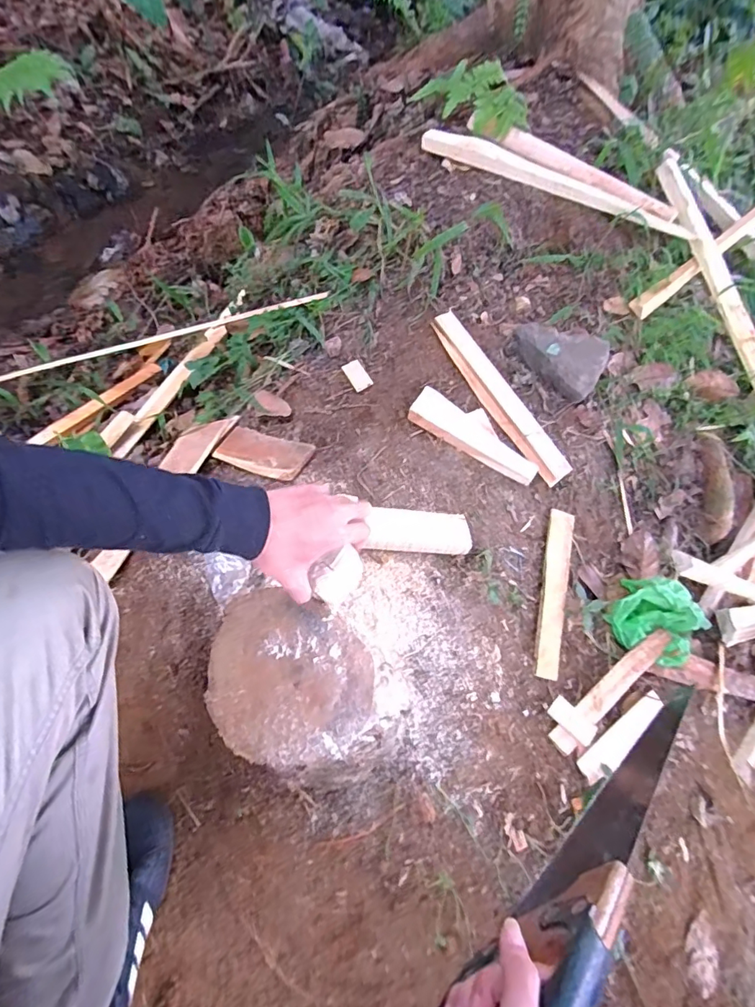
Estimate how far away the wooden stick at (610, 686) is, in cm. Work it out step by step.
Edges: (660, 630), (561, 753)
Physical span ~ 26.5 cm
Apparent span = sqrt((660 - 561)**2 + (753 - 630)**2) = 158 px
Focal length ~ 490 px
Distance from the camera = focal length * physical span / apparent span = 490 * 26.5 / 158 = 82.2 cm
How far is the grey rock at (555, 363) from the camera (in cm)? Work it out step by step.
Edges: (515, 347), (609, 347)
Physical span ~ 18.2 cm
Apparent span = 609 - 515 = 94 px
Distance from the camera = focal length * physical span / apparent span = 490 * 18.2 / 94 = 94.9 cm
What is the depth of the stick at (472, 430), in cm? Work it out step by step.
Edges: (415, 398), (537, 469)
Physical span ~ 25.1 cm
Apparent span = sqrt((537 - 415)**2 + (469 - 398)**2) = 141 px
Distance from the camera = focal length * physical span / apparent span = 490 * 25.1 / 141 = 87.2 cm
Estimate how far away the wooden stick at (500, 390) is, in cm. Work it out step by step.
Edges: (435, 317), (561, 480)
Physical span ~ 39.0 cm
Apparent span = sqrt((561 - 435)**2 + (480 - 317)**2) = 206 px
Distance from the camera = focal length * physical span / apparent span = 490 * 39.0 / 206 = 92.8 cm
